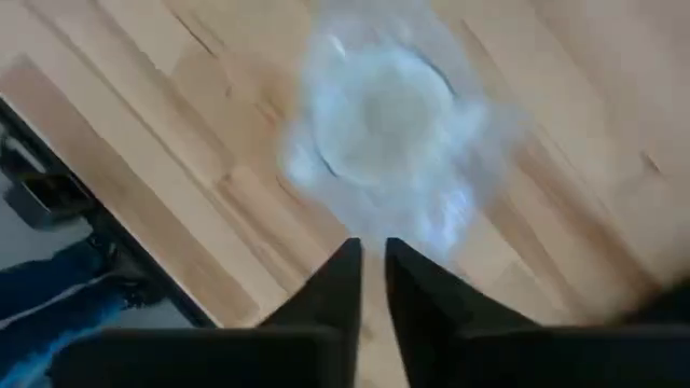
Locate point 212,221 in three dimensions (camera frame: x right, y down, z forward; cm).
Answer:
(-12.7, 2.4, 33.7)

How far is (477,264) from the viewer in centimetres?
32.0

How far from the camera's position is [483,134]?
0.299m

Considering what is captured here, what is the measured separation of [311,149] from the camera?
31.6 cm

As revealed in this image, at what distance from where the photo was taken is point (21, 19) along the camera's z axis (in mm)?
321

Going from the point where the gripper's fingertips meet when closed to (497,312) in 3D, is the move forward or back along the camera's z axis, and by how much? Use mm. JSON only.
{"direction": "back", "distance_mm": 46}

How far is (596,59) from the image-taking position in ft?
0.921

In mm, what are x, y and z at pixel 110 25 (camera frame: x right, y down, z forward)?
(-212, -155, 314)

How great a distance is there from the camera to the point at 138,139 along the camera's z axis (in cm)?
33.1

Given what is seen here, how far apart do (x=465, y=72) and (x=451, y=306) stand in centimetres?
27.1

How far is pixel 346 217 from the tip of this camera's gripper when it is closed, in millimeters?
215

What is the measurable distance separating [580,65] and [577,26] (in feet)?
0.100

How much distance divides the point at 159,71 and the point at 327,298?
1.080 ft

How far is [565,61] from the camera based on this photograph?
28.3 cm

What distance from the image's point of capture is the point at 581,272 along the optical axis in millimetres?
312

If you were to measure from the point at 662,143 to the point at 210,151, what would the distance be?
0.390 metres

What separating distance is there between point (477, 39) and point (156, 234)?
0.345 meters

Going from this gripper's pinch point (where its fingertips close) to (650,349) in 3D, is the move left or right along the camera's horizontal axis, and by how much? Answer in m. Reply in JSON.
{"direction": "right", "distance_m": 0.020}

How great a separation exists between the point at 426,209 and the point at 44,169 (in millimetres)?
356

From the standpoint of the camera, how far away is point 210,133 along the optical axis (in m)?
0.323

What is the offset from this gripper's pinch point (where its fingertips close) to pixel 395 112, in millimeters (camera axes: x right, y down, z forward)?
(33, -91, 194)

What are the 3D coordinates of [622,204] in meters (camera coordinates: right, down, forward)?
(0.240, 0.007, 0.298)
